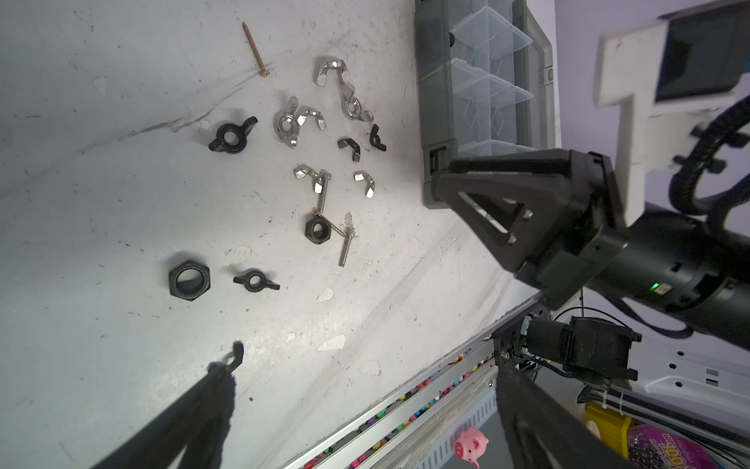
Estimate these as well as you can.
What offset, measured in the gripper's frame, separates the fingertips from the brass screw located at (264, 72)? left: 3.3 in, up: 3.9 in, forward: 7.5 in
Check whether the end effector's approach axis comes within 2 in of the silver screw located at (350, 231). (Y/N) Y
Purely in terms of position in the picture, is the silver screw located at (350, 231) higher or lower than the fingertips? higher
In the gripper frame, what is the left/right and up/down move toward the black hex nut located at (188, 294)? left: 4.8 in, down: 1.2 in
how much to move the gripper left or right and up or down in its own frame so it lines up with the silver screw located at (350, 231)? left: 0.6 in, down: 1.2 in
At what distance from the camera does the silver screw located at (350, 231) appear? 10.4 in
